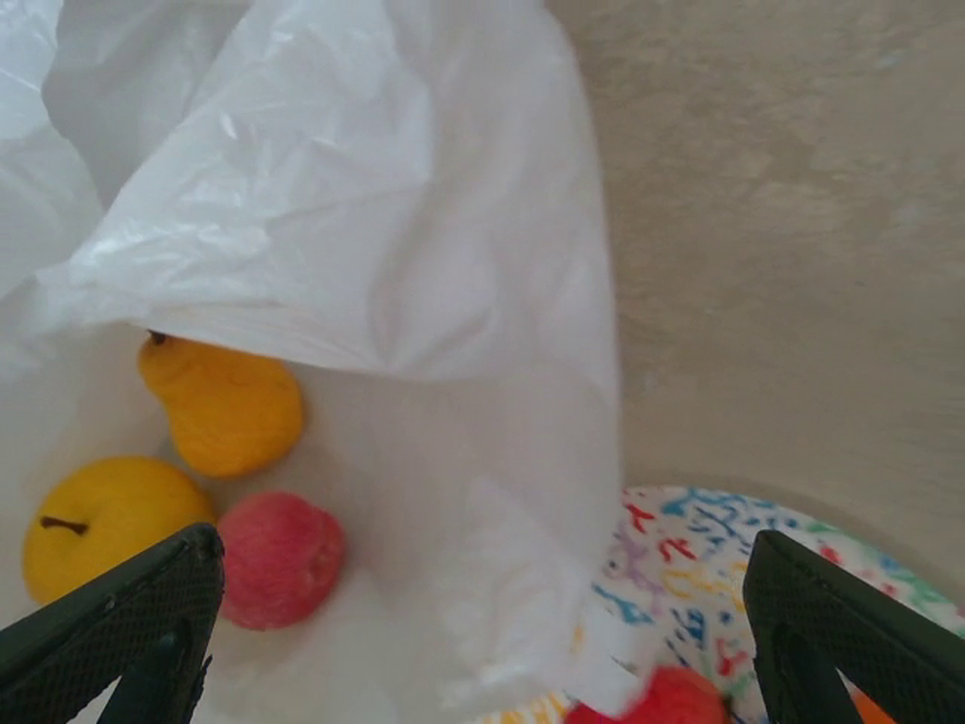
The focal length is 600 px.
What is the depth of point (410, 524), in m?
0.288
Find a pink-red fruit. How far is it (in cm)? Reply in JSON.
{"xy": [279, 558], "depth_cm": 25.4}
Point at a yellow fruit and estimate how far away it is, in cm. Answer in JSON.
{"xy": [98, 521], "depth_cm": 26.8}
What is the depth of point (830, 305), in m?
0.267
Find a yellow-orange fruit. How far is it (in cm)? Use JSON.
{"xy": [226, 404], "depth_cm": 28.8}
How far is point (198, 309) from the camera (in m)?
0.127
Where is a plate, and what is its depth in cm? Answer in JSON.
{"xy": [709, 551], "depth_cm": 23.8}
